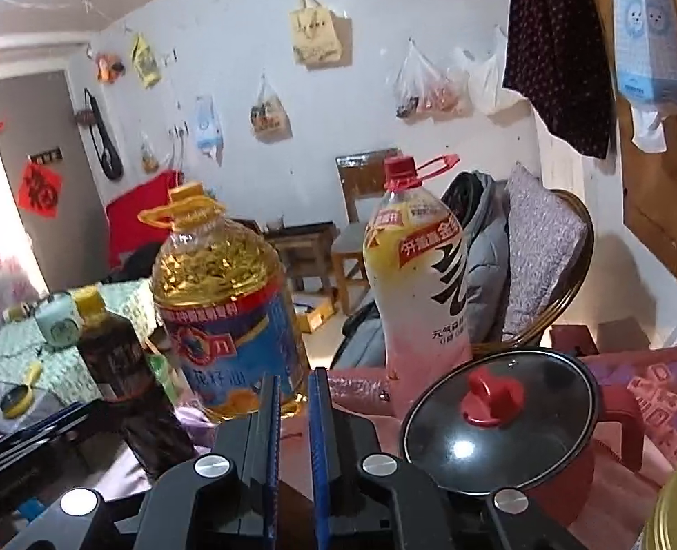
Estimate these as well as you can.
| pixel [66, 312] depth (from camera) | 1.5 m. |
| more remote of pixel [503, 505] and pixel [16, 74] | Pixel [16, 74]. |
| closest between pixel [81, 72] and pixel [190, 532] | Pixel [190, 532]. |
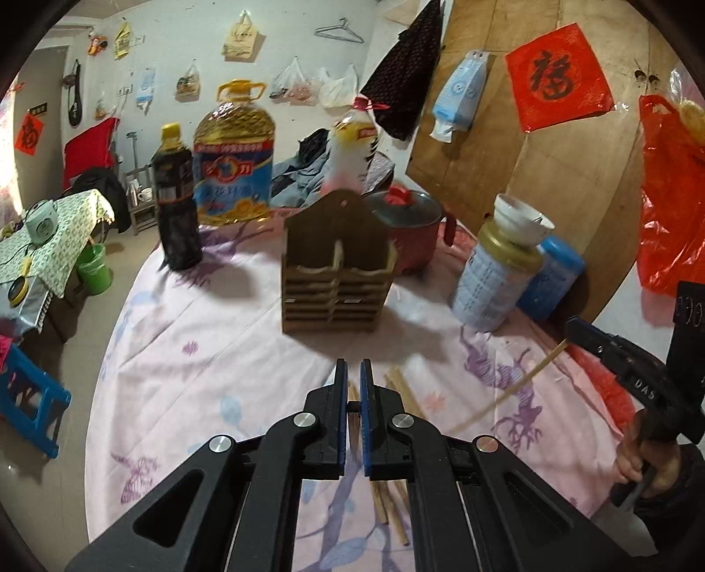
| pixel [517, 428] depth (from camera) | 0.3 m. |
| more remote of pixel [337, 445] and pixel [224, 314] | Pixel [224, 314]. |
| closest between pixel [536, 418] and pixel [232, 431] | Pixel [232, 431]. |
